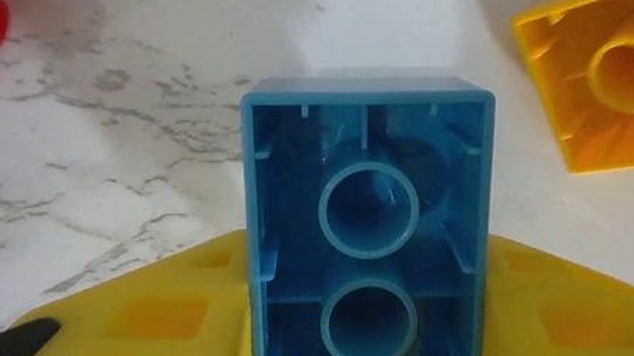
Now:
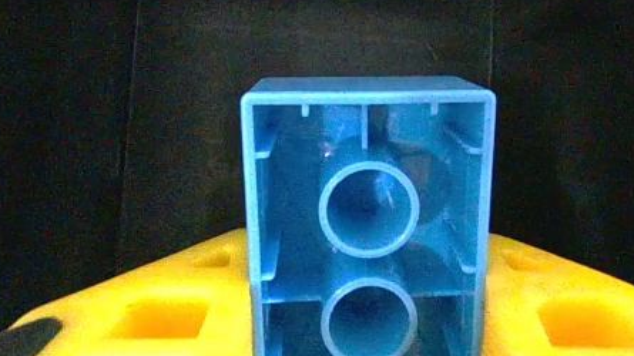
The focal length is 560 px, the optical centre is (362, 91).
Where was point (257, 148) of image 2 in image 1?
moved
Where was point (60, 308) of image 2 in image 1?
on the gripper
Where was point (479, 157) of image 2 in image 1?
moved
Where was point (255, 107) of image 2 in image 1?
moved
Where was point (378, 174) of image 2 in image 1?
moved
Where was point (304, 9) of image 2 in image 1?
out of view
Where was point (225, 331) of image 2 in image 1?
on the gripper
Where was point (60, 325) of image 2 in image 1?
on the gripper
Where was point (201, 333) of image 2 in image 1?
on the gripper
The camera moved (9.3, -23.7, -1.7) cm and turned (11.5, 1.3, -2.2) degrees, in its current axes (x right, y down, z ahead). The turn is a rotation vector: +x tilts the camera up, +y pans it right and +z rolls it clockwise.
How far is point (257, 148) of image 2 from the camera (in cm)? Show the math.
Match in image 1: it moved, so can't triangulate
Depth by eye ≈ 7.2 cm
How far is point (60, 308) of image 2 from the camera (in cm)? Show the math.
Match in image 1: it moves with the camera, so can't triangulate
Depth by eye ≈ 6.7 cm
